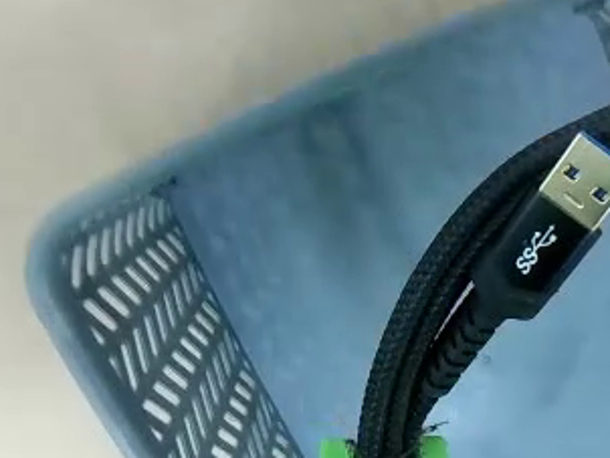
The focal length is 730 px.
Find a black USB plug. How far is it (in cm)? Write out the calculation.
Location: (554, 229)
Edge pixels: (520, 210), (581, 257)
Size in the image = √((581 - 520)² + (257 - 210)²) = 77 px
True size ≈ 1.3 cm
Depth = focal length × true size / size in the image = 730 × 1.3 / 77 = 12.3 cm
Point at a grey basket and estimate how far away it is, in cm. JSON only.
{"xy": [213, 289], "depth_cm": 31.9}
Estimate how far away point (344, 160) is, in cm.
30.4
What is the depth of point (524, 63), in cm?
29.4
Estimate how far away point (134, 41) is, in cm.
28.6
